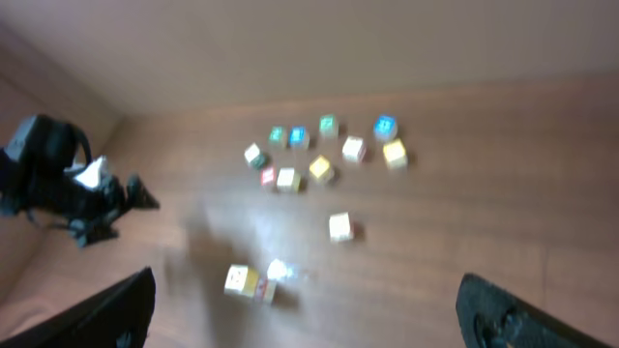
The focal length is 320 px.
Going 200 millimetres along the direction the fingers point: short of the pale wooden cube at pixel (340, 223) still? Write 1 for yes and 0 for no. 1
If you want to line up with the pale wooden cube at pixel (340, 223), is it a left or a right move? Right
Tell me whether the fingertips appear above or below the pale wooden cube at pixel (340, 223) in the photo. Below
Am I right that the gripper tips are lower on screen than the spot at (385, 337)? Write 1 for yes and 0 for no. 0
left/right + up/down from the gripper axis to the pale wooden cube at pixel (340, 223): Right 51 millimetres, down 204 millimetres
